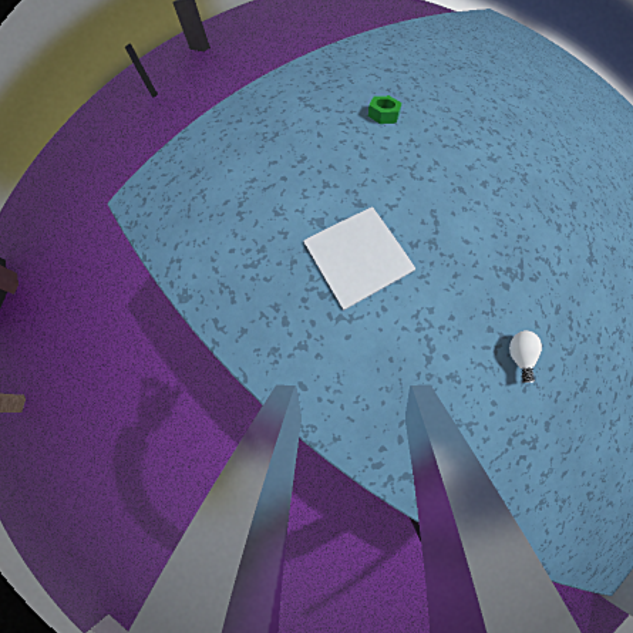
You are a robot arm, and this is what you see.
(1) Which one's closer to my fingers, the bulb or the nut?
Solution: the bulb
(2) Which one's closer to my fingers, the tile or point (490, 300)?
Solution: the tile
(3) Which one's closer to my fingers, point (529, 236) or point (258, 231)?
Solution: point (258, 231)
